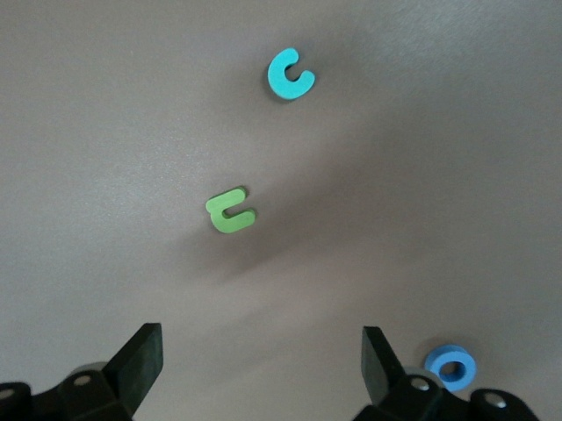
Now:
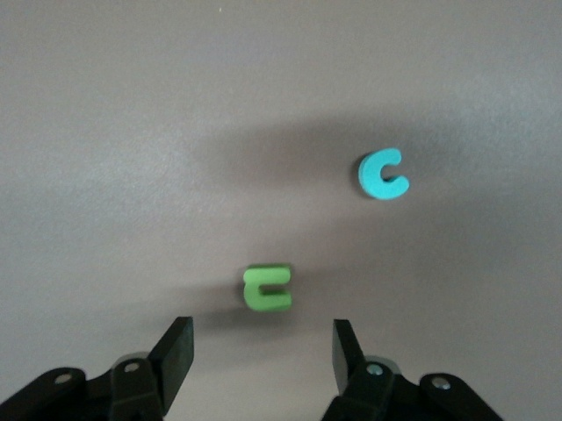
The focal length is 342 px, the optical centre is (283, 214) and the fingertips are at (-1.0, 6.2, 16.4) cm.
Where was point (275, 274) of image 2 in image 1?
[232, 197]
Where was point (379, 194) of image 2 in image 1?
[292, 94]
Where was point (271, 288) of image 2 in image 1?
[233, 209]
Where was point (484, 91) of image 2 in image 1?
out of view
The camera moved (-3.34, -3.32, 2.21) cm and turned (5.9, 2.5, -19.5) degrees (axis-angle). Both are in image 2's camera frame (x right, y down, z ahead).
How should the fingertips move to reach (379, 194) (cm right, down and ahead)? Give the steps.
Match in image 1: (292, 94)
Lens distortion: small
Corrected for the turn = (292, 94) rotated by (-5.9, -2.5, 19.5) degrees = (310, 139)
Shift in x = 310 - 379 = -69 px
Pixels from centre = 310 - 283 = 27 px
Depth = (focal length * move right - pixels from centre * move ahead) / shift = (342 * (-3.34) - 27 * 2.21) / (-69) = (-1142.28 - 59.67) / (-69) = -1201.95 / (-69) = 17.4 cm
Right of the camera = (x - centre x) * depth / focal length = (379 - 283) * 17.4 / 342 = 4.9 cm
Down from the camera = (y - centre y) * depth / focal length = (194 - 214) * 17.4 / 342 = -1.0 cm
Offset = (right, down, depth) - fingertips = (4.9, -1.0, 17.4) - (-1.0, 6.2, 16.4) = (5.9, -7.2, 1.0) cm
Between the fingers? no
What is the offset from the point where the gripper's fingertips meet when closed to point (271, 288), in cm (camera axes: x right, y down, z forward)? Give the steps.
Match in image 1: (233, 209)
Lens distortion: small
Corrected for the turn = (233, 209) rotated by (-5.9, -2.5, 19.5) degrees = (216, 225)
Shift in y = 225 - 288 = -63 px
Pixels from centre = 225 - 214 = 11 px
Depth = (focal length * move down - pixels from centre * move ahead) / shift = (342 * (-3.32) - 11 * 2.21) / (-63) = (-1135.44 - 24.31) / (-63) = -1159.75 / (-63) = 18.4 cm
Right of the camera = (x - centre x) * depth / focal length = (271 - 283) * 18.4 / 342 = -0.6 cm
Down from the camera = (y - centre y) * depth / focal length = (288 - 214) * 18.4 / 342 = 4.0 cm
Offset = (right, down, depth) - fingertips = (-0.6, 4.0, 18.4) - (-1.0, 6.2, 16.4) = (0.4, -2.2, 2.0) cm
Between the fingers? no
